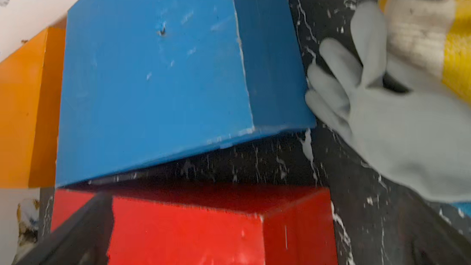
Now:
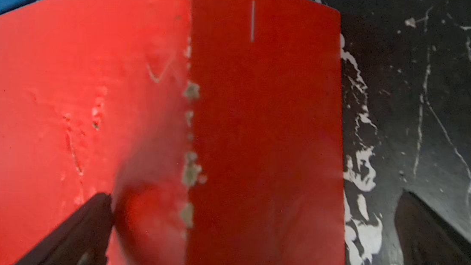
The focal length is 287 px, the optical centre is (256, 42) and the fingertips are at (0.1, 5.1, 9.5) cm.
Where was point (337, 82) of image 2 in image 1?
[332, 236]
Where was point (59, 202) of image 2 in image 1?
out of view
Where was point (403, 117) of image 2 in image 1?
[372, 263]
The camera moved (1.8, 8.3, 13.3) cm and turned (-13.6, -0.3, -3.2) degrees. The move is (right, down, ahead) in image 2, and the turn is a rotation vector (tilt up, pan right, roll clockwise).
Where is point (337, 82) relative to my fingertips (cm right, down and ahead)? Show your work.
Match in image 1: (332, 236)
Lens distortion: small, but non-square pixels can throw off triangulation
Estimated depth ≈ 15.0 cm
Right of the camera ≈ 4.2 cm
Down from the camera ≈ 1.9 cm
From the fingertips = (right, down, depth) - fingertips = (4.2, 1.9, 15.0) - (0.1, 5.1, 9.5) = (4.1, -3.2, 5.5) cm
Between the fingers? no
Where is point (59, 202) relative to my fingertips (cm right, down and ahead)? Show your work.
Match in image 1: out of view, so can't triangulate
Estimated depth ≈ 12.0 cm
Right of the camera ≈ -8.3 cm
Down from the camera ≈ 6.3 cm
From the fingertips = (right, down, depth) - fingertips = (-8.3, 6.3, 12.0) - (0.1, 5.1, 9.5) = (-8.4, 1.2, 2.5) cm
Between the fingers? no
